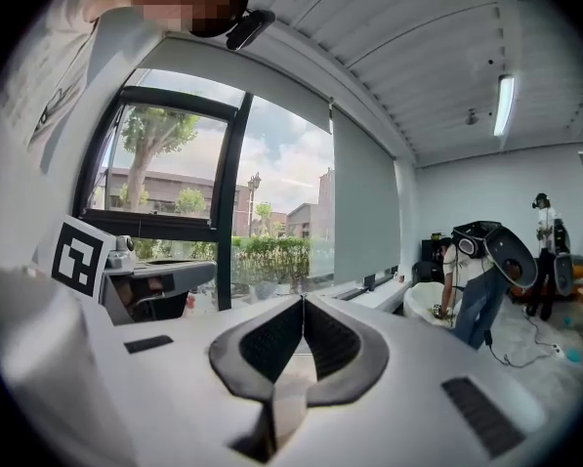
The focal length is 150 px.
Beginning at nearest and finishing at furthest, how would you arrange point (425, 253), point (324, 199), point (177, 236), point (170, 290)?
1. point (170, 290)
2. point (177, 236)
3. point (324, 199)
4. point (425, 253)

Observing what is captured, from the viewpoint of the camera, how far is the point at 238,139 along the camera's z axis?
0.84 meters

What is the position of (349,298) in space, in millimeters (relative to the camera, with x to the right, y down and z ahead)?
(624, 724, 1493)

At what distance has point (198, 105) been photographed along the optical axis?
0.71m

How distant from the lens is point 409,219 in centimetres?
210.2

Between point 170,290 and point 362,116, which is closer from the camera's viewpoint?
point 170,290

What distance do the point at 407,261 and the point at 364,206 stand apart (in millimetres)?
1507

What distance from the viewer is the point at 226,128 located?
0.85 meters

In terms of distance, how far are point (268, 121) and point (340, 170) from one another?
79.5cm

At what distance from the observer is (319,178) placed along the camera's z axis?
3.945 feet

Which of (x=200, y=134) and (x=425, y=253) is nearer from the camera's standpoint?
(x=200, y=134)

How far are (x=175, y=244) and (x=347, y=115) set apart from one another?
2.16 meters

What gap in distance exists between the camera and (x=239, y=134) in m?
0.84

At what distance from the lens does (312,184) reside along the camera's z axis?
1160 mm

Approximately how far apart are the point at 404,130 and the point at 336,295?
113.36 inches

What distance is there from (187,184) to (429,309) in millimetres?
2479

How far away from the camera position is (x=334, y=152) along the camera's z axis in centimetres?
128.1

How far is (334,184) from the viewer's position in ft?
4.17

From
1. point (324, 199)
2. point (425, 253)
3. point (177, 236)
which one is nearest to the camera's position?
point (177, 236)

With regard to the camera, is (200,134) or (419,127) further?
(419,127)

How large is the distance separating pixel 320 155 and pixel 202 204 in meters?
1.03

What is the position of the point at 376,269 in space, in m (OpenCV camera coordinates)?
(1.060, 0.461, 1.669)

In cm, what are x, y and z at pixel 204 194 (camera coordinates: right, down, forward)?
(-53.0, -22.7, 81.6)
